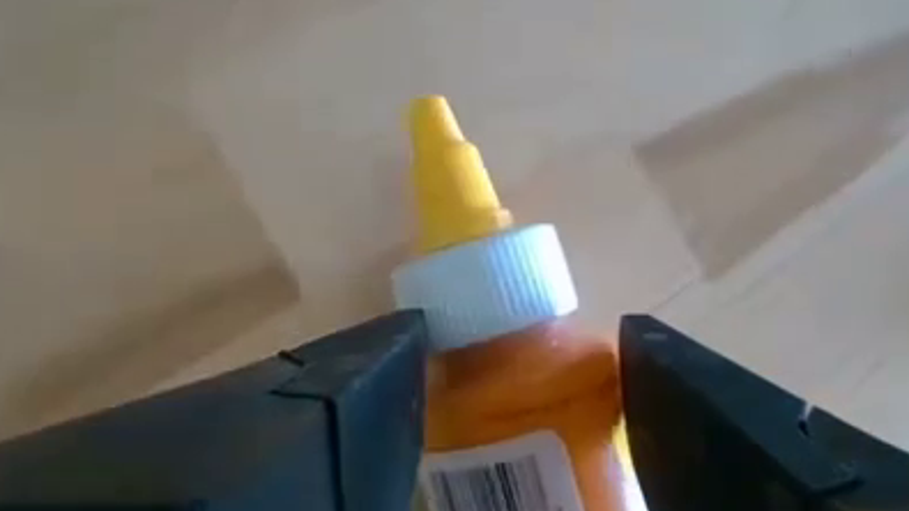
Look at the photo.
Robot: what's my move to the food coloring bottle seen at (514, 433) in my own frame, on all axes? (in inches)
Move 0.1 inches left, 0.3 inches down and 0.5 inches back.

